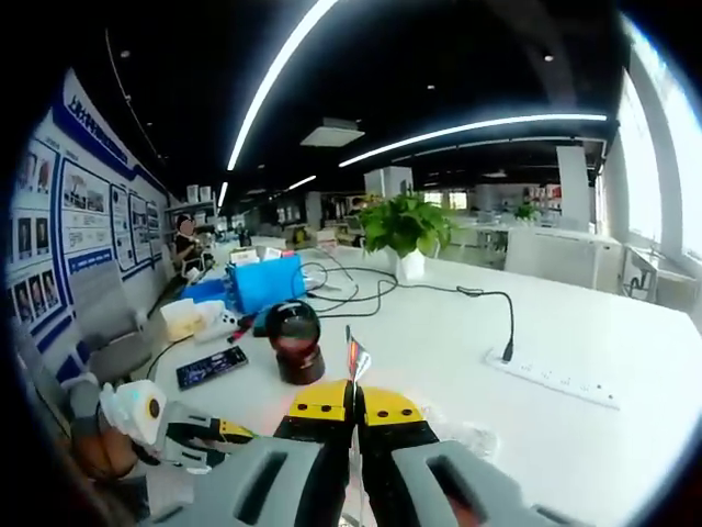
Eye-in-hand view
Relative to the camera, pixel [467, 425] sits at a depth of 22.9 cm.
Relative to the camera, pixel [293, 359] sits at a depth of 33.8 cm.
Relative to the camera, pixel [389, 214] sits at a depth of 76.9 cm.
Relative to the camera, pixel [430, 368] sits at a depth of 36.5 cm.
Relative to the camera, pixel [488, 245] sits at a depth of 369.4 cm.
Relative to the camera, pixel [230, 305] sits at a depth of 63.0 cm.
